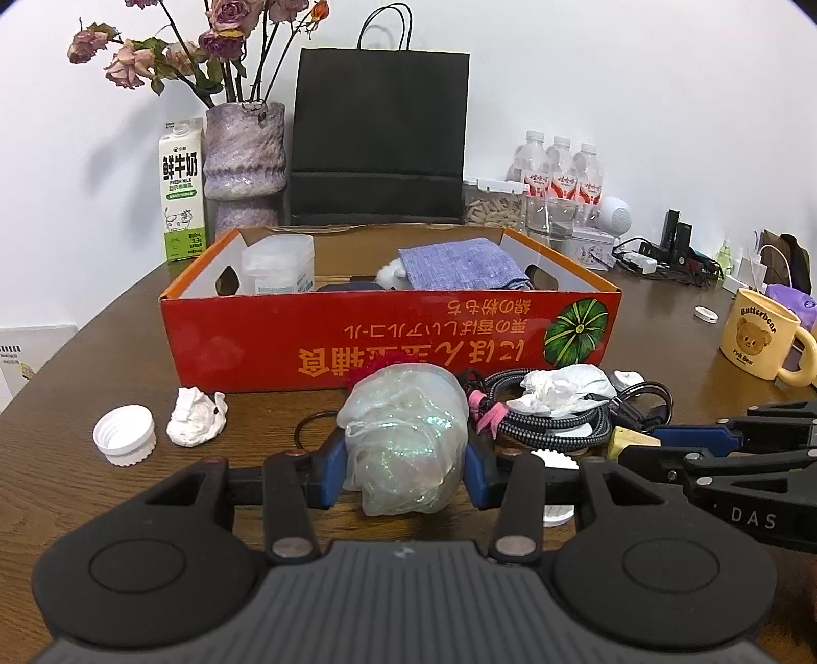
The estimated width of the iridescent plastic bag seen at x=404, y=418 is 0.042 m.
Comparing the vase seen at x=245, y=158 with the red cardboard box seen at x=236, y=342, the nearer to the camera is the red cardboard box.
